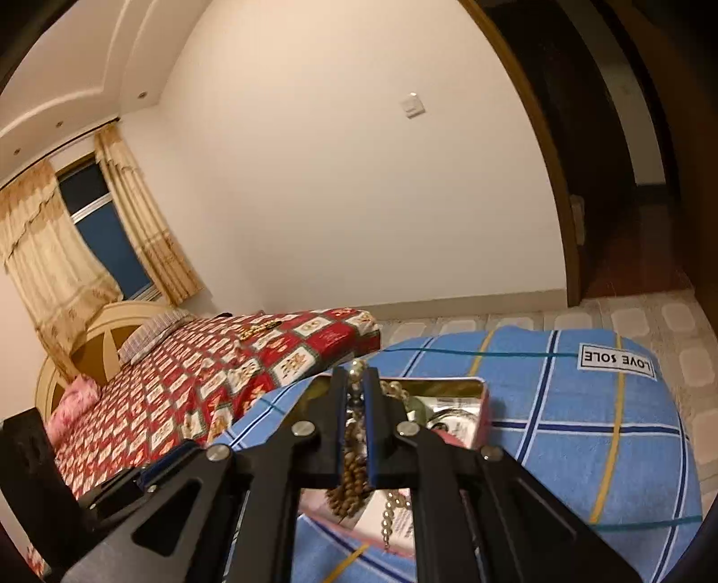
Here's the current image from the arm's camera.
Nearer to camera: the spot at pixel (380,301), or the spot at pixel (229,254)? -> the spot at pixel (380,301)
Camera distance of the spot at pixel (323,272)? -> 180.1 cm
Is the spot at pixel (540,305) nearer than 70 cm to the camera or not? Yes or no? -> no
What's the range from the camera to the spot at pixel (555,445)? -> 15.0 cm
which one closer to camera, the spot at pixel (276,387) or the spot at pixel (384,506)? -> the spot at pixel (384,506)
